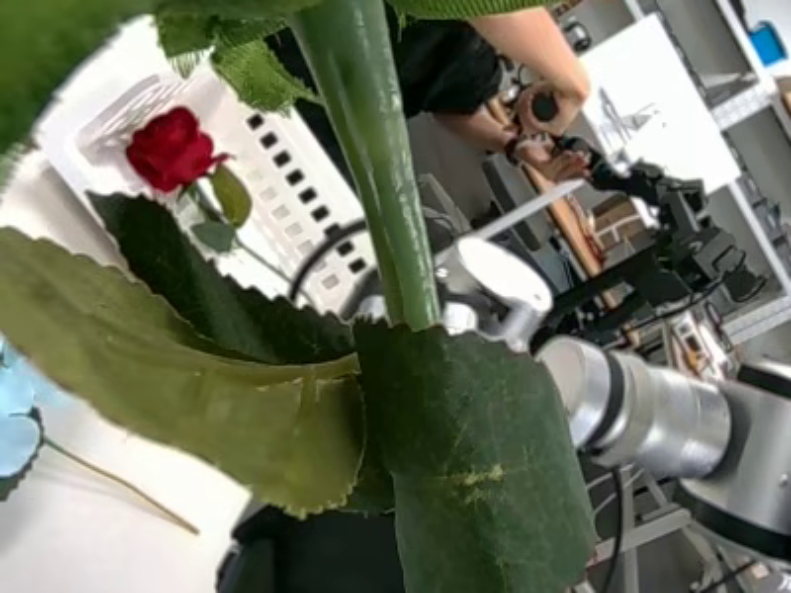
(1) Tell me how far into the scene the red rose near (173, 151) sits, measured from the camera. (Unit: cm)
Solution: 71.9
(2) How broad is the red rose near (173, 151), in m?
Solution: 0.070
